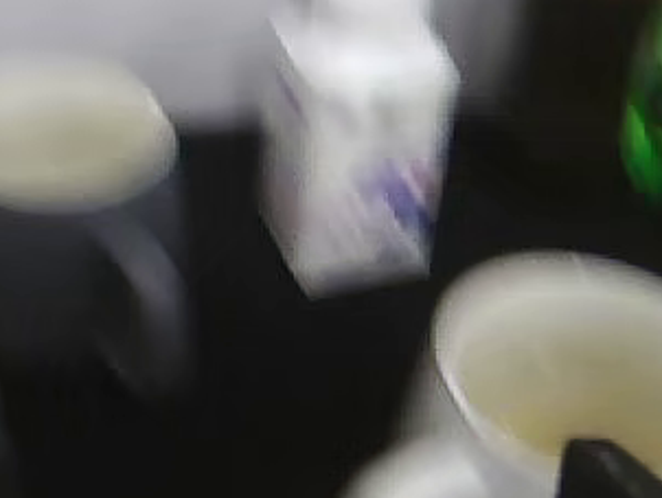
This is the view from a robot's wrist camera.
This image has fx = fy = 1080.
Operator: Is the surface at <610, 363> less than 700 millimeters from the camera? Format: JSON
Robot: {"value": true}
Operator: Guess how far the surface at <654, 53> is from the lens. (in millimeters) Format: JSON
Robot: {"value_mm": 461}
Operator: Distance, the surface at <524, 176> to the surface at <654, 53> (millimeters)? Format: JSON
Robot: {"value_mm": 73}
